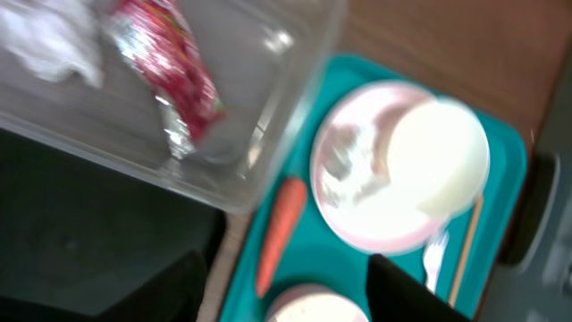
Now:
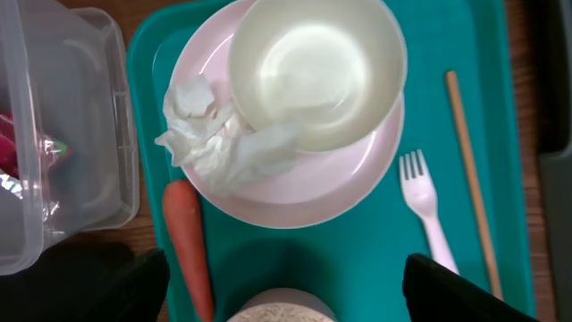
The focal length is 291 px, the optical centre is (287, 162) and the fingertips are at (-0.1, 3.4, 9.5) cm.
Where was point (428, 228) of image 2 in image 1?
[428, 279]
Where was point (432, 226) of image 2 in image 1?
[431, 279]
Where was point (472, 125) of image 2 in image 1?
[475, 232]
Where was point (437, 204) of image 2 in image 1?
[438, 270]
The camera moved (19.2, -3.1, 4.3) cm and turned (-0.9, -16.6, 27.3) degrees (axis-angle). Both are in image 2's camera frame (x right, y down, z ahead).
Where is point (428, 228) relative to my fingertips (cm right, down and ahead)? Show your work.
Same point in image 1: (428, 279)
Lens distortion: small
With the camera's turn undone = (428, 279) rotated by (0.9, 16.6, -27.3) degrees = (601, 183)
Shift in x = 601 - 428 = 173 px
Pixels from centre = 601 - 287 = 314 px
Depth = (focal length * move right - pixels from centre * move ahead) / shift = (291 * 19.2 - 314 * 4.3) / 173 = (5587.2 - 1350.2) / 173 = 4237 / 173 = 24.5 cm
Right of the camera = (x - centre x) * depth / focal length = (428 - 287) * 24.5 / 291 = 11.9 cm
Down from the camera = (y - centre y) * depth / focal length = (228 - 162) * 24.5 / 291 = 5.6 cm
From the fingertips = (right, down, depth) - fingertips = (11.9, 5.6, 24.5) - (-0.1, 3.4, 9.5) = (12.0, 2.2, 15.0) cm
Is that point where the fingertips would close? no
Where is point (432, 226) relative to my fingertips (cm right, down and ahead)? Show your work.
Same point in image 1: (431, 279)
Lens distortion: small
With the camera's turn undone = (431, 279) rotated by (0.9, 16.6, -27.3) degrees = (605, 181)
Shift in x = 605 - 432 = 173 px
Pixels from centre = 605 - 287 = 318 px
Depth = (focal length * move right - pixels from centre * move ahead) / shift = (291 * 19.2 - 318 * 4.3) / 173 = (5587.2 - 1367.4) / 173 = 4219.8 / 173 = 24.4 cm
Right of the camera: about 12.3 cm
Down from the camera: about 5.5 cm
From the fingertips = (right, down, depth) - fingertips = (12.3, 5.5, 24.4) - (-0.1, 3.4, 9.5) = (12.4, 2.1, 14.9) cm
Is that point where the fingertips would close? no
